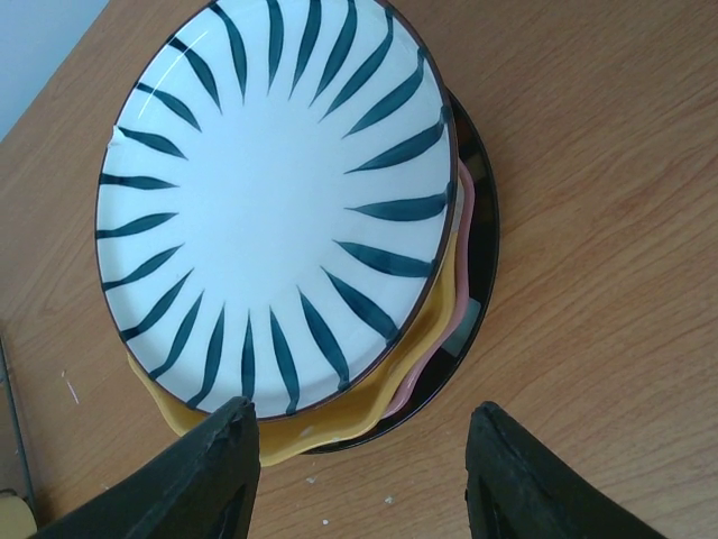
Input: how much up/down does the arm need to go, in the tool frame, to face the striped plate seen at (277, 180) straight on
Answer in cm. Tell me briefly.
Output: About 1.4 centimeters up.
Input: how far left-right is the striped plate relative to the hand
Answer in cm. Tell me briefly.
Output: About 4.1 centimeters to the left.
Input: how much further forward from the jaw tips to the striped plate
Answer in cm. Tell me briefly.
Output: Roughly 12.9 centimeters.
